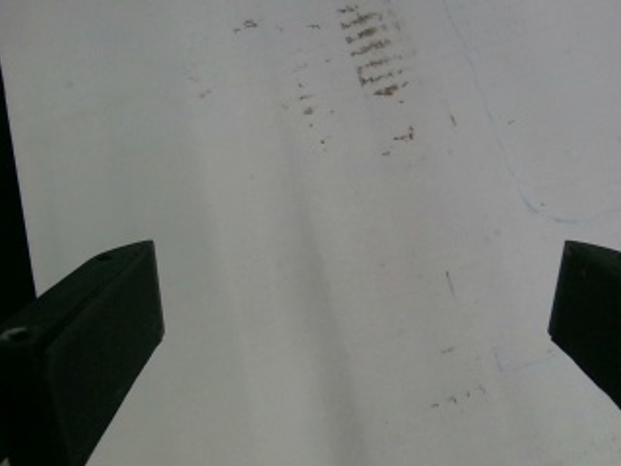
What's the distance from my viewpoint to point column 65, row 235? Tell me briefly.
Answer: In this image, the depth of point column 65, row 235 is roughly 25.5 cm.
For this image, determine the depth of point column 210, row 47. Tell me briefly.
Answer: Looking through the camera, point column 210, row 47 is about 28.1 cm away.
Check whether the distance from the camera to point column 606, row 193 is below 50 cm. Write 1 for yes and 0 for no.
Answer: 1
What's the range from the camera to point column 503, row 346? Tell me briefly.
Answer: The estimated depth of point column 503, row 346 from the camera is 24.9 cm.
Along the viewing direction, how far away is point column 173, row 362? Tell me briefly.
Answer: The distance from the camera to point column 173, row 362 is 24.3 cm.
